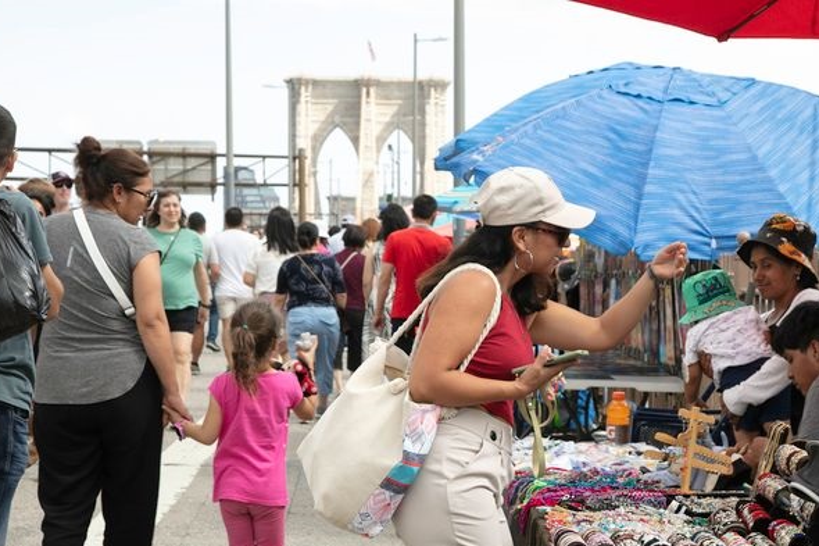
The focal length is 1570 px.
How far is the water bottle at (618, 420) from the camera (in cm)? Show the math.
Edge pixels: (618, 390), (618, 444)
Real span ≈ 28.8 cm
Span in pixels = 444 - 390 = 54 px
Distance from the camera = focal length · real span / span in pixels = 1570 · 28.8 / 54 = 837.3 cm
